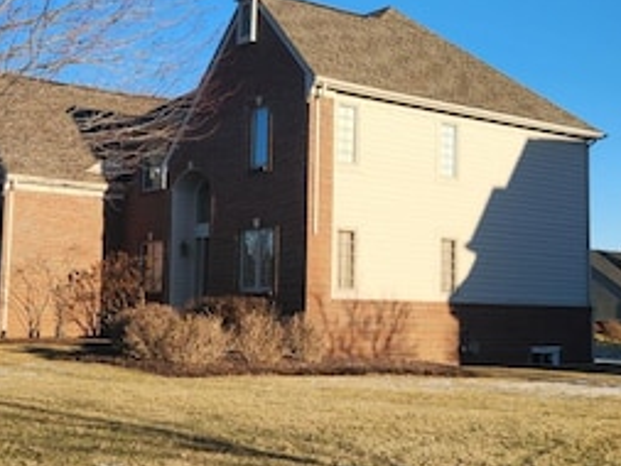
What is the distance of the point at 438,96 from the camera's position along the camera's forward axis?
24.9 m

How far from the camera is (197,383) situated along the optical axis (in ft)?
53.1

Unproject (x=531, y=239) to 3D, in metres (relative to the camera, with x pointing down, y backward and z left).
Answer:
(0.16, -26.45, -5.94)

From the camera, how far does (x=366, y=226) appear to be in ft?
77.1

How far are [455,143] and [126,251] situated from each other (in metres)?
10.7

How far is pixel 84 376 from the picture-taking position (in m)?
17.2

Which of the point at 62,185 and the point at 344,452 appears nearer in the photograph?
the point at 344,452

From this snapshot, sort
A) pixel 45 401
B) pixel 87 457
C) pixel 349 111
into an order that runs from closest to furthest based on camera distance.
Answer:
pixel 87 457 < pixel 45 401 < pixel 349 111

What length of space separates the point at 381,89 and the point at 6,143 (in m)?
13.5

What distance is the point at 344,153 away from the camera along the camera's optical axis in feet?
76.3

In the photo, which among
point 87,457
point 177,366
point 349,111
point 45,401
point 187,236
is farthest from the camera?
point 187,236

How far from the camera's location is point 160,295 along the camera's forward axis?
92.7 ft

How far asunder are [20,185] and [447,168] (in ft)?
40.7

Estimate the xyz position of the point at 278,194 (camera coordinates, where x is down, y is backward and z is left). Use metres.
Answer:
(-0.92, -23.75, 0.75)

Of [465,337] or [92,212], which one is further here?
[92,212]

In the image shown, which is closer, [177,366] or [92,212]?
[177,366]

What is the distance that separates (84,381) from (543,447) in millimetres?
8881

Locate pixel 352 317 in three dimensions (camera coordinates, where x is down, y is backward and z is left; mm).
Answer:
(1954, -23099, -981)

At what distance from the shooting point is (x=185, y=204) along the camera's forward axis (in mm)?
28082

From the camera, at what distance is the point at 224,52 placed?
26.1m

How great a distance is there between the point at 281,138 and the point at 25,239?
9.49 meters

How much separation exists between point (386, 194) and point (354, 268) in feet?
6.75

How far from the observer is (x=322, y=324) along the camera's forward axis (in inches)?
884
